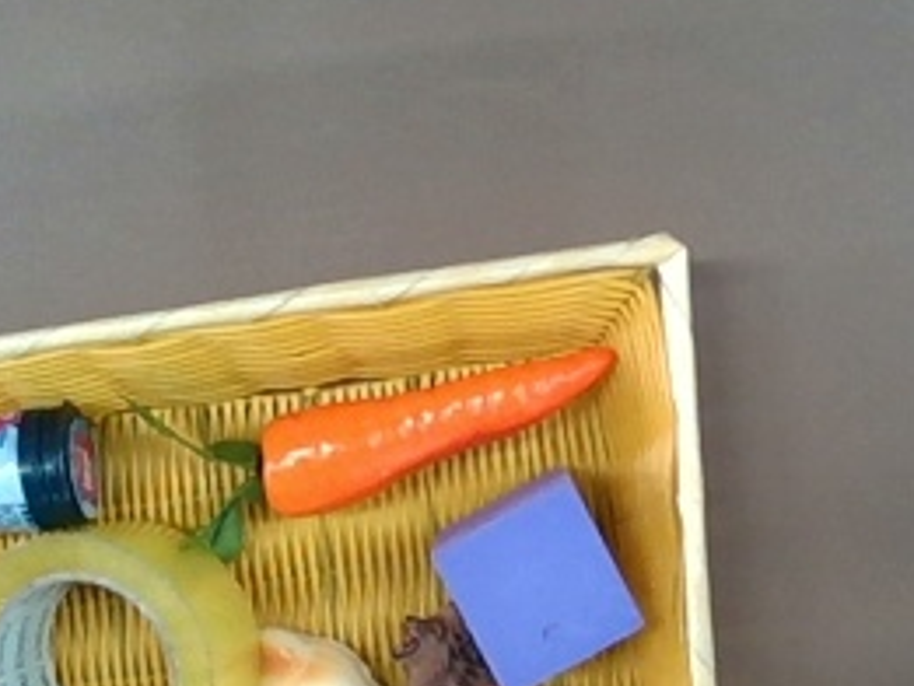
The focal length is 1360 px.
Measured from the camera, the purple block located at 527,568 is 50.3 centimeters away.
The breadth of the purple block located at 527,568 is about 6.0 centimeters.
